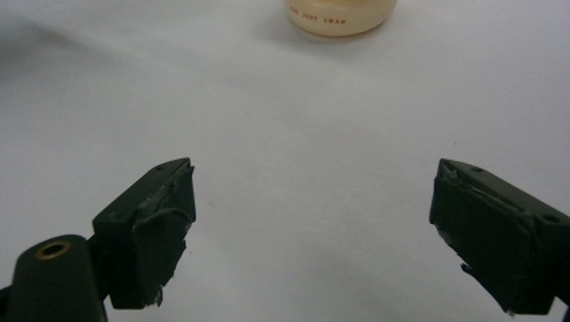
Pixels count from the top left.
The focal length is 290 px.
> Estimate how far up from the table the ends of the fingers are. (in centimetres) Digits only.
6.2
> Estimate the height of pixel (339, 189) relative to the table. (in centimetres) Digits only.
0.0
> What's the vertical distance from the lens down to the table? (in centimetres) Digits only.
16.0
